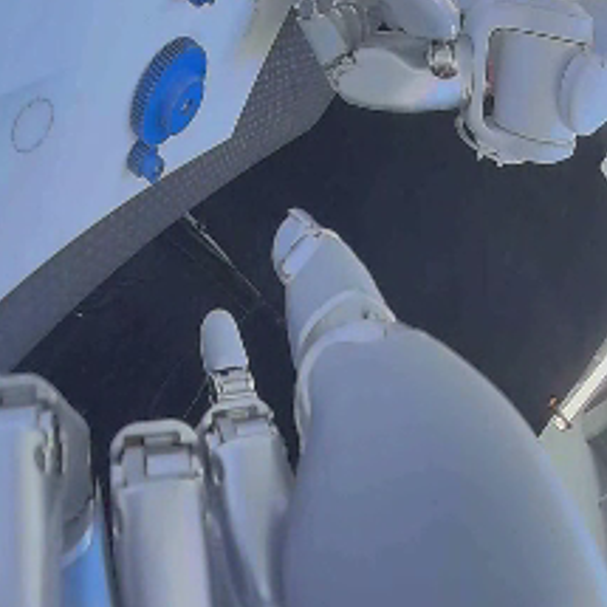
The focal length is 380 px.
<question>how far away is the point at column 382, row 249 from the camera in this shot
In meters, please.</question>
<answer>From the lens, the point at column 382, row 249 is about 1.085 meters away.</answer>
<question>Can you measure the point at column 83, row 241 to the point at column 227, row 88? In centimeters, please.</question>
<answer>The direct distance between the point at column 83, row 241 and the point at column 227, row 88 works out to 17.0 centimeters.</answer>
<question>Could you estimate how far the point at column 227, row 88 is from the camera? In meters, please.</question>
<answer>The estimated depth of the point at column 227, row 88 from the camera is 0.339 meters.</answer>
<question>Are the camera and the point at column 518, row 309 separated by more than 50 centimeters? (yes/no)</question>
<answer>Yes</answer>
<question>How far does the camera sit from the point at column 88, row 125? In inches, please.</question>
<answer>From where the picture was taken, the point at column 88, row 125 is about 7.6 inches away.</answer>
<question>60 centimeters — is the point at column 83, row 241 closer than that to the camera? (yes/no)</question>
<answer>Yes</answer>
